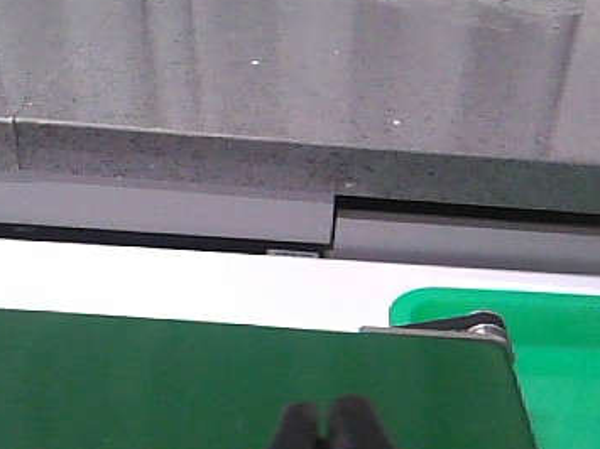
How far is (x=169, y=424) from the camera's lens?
1.171 ft

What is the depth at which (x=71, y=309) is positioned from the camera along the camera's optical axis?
0.544 meters

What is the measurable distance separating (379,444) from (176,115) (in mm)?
520

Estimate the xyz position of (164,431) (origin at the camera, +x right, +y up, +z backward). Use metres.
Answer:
(-0.057, -0.088, -0.354)

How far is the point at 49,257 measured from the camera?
1.962ft

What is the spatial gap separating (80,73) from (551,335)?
404mm

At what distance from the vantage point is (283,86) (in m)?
0.668

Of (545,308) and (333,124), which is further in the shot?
(333,124)

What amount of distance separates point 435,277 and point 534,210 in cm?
9.1

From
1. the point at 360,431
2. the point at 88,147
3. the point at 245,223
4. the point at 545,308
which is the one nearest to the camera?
the point at 360,431

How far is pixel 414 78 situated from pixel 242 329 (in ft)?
1.209

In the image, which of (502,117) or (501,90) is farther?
(501,90)

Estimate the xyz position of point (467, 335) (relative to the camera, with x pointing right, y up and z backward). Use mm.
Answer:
(86, -57, -427)

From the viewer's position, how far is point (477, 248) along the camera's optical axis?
2.040 feet

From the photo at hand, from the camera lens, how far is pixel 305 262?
2.007 ft

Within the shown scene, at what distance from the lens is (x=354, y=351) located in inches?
16.09

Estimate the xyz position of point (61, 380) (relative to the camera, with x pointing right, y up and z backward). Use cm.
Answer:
(-10.7, -7.0, -37.7)

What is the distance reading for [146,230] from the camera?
0.620 metres

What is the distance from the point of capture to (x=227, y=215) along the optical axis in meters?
0.611

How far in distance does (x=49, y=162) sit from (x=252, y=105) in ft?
0.499

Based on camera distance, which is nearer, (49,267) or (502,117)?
(49,267)

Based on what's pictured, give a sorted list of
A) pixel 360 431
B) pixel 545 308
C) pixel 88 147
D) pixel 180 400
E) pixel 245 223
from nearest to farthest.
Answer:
pixel 360 431, pixel 180 400, pixel 545 308, pixel 88 147, pixel 245 223

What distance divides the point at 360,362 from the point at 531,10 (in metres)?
0.676
